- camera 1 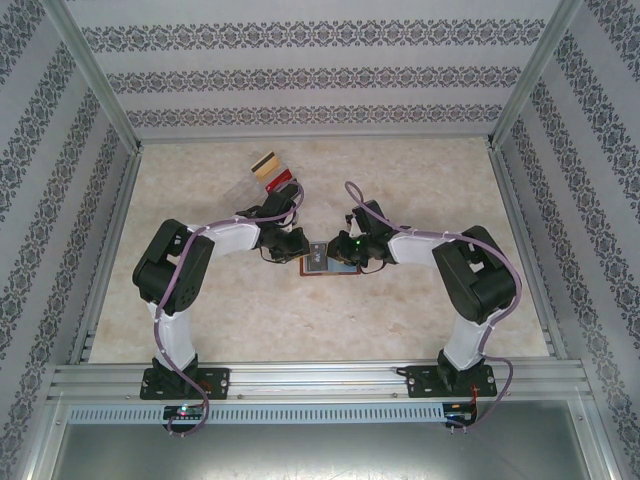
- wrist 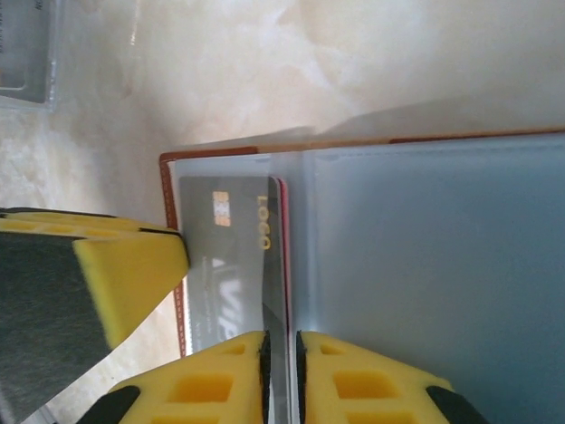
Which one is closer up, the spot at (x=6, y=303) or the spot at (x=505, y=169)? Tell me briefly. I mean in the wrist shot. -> The closer one is the spot at (x=505, y=169).
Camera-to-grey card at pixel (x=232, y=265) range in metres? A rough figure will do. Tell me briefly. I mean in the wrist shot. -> Maybe 0.11 metres.
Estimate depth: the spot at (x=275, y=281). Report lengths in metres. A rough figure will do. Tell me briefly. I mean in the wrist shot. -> Roughly 0.10 metres from the viewpoint.
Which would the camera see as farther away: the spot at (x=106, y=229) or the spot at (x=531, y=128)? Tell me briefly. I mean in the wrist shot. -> I'd go with the spot at (x=106, y=229).
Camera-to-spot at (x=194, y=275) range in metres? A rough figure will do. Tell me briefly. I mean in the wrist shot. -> About 0.13 metres from the camera.
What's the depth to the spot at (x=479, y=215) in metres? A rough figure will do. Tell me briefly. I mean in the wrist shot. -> Close to 0.07 metres.
